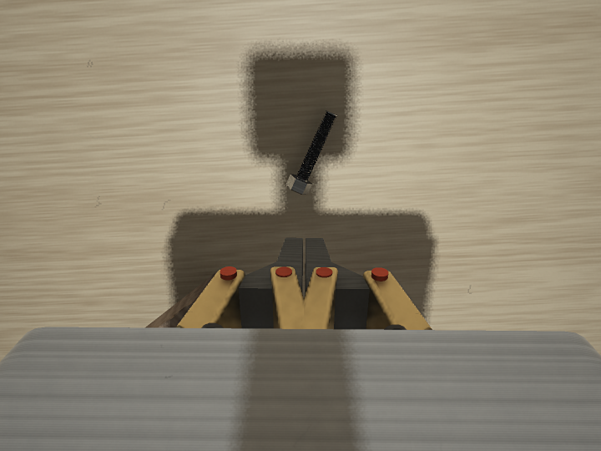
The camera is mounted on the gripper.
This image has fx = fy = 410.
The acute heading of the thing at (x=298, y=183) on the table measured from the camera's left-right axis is 66°.
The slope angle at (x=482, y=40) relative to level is 0°.
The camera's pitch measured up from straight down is 19°.
